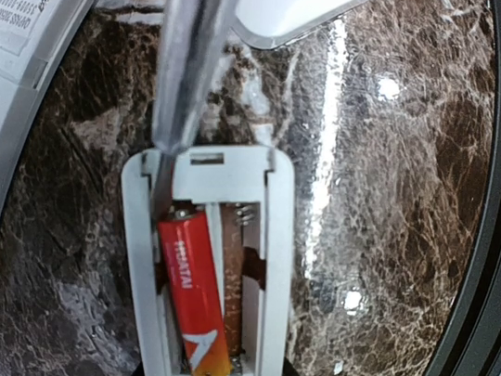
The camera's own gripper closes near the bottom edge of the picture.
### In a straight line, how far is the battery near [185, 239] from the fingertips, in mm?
~56 millimetres.

